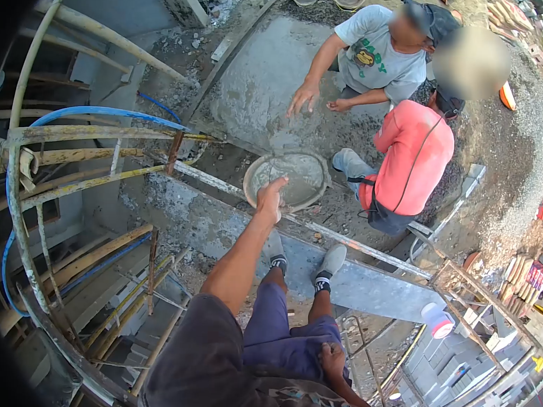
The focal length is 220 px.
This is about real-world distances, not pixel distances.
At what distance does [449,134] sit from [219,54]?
188.2 centimetres

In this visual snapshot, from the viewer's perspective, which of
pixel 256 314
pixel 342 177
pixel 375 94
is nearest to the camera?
pixel 256 314

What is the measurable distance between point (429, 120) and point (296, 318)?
240.5 cm

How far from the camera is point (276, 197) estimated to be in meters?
0.514

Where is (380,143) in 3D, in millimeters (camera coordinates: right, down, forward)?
(543, -304, 954)

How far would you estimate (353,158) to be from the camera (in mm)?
1164

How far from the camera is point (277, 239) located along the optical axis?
1.020 meters

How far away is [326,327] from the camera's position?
68.9 cm

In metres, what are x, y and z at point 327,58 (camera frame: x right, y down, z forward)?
(0.191, -0.552, 0.659)

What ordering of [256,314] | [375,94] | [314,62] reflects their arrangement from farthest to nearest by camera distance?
1. [375,94]
2. [314,62]
3. [256,314]

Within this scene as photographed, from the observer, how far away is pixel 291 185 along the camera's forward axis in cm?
80.9

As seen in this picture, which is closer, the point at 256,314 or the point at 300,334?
the point at 256,314

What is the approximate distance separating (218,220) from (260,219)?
63.2 centimetres

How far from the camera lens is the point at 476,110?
143.5 centimetres

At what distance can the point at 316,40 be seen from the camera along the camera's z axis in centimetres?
145.1

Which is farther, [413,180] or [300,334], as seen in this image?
[413,180]

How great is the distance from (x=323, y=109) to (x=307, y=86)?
3.229 ft

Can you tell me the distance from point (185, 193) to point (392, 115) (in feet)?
3.543

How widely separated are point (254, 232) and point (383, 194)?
2.133 feet

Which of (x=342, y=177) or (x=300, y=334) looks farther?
(x=342, y=177)

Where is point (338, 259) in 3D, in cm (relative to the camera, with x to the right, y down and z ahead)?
(32.6, 28.3, 101.0)

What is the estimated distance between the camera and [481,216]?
1800 millimetres

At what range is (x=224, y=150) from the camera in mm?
1975
